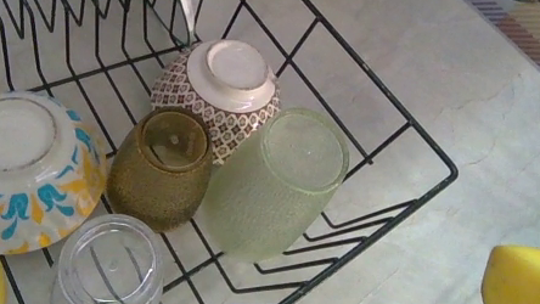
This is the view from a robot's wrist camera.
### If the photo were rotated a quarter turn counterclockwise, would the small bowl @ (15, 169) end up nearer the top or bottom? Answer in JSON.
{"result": "bottom"}

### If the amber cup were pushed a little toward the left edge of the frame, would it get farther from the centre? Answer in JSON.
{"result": "yes"}

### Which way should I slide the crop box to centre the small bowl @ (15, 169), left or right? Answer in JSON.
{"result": "left"}

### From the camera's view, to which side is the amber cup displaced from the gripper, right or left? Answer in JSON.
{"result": "left"}

